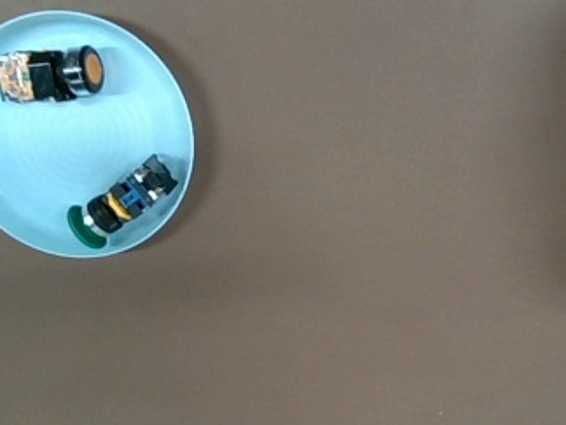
Guess how far the point at column 186, row 189 is from the lens.
A: 51.1cm
B: 87.2cm
A
Looking at this photo, what's the depth of the point at column 451, row 362?
A: 26.9cm
B: 225.6cm
C: 54.7cm
D: 111.1cm
C
Tell me the distance from the camera to the point at column 219, row 322.
A: 109.1cm
B: 55.9cm
B
what depth is the point at column 180, row 324 at
A: 27.1cm
B: 56.3cm
B
How far does the camera sit from the point at column 296, row 319?
A: 33.4cm
B: 55.1cm
C: 20.2cm
B
